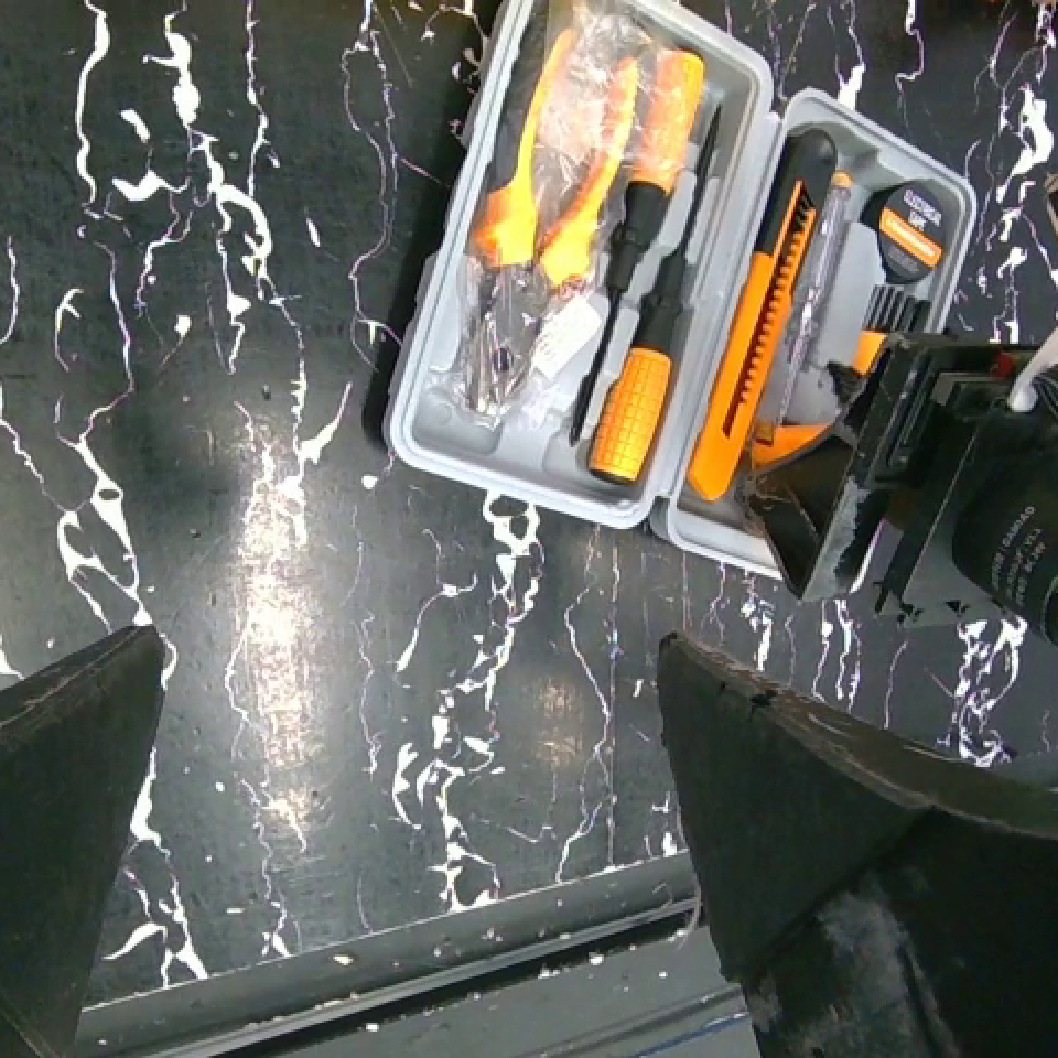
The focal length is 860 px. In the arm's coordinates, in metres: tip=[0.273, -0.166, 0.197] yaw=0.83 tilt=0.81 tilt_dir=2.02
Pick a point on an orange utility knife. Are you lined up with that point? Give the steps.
Orange utility knife: pixel (812, 155)
Spot straight below the gripper: (226, 529)
Offset right in the image ≈ 0.245 m
Offset up in the image ≈ 0.156 m
Image right, in the arm's axes = (cos(yaw), sin(yaw)) = (cos(0.83), sin(0.83)) = (0.675, 0.738)
Image up, in the arm's axes = (-sin(yaw), cos(yaw)) = (-0.738, 0.675)
Move = offset right × image right + offset up × image up = 0.245 × (0.675, 0.738) + 0.156 × (-0.738, 0.675) = (0.050, 0.286) m
Goal = tip + move = (0.273, -0.166) + (0.050, 0.286) = (0.323, 0.120) m
Distance to move = √(0.050² + 0.286²) = 0.290 m
Lined up (within 0.02 m)? 0.290 ≥ 0.02, so no
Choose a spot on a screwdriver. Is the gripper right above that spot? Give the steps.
Screwdriver: pixel (679, 67)
Spot straight below the gripper: (226, 529)
Offset right in the image ≈ 0.172 m
Offset up in the image ≈ 0.179 m
Image right, in the arm's axes = (cos(yaw), sin(yaw)) = (cos(0.83), sin(0.83)) = (0.675, 0.738)
Image up, in the arm's axes = (-sin(yaw), cos(yaw)) = (-0.738, 0.675)
Move = offset right × image right + offset up × image up = 0.172 × (0.675, 0.738) + 0.179 × (-0.738, 0.675) = (-0.016, 0.248) m
Goal = tip + move = (0.273, -0.166) + (-0.016, 0.248) = (0.257, 0.082) m
Distance to move = √((-0.016)² + 0.248²) = 0.249 m
Lined up (within 0.02 m)? 0.249 ≥ 0.02, so no
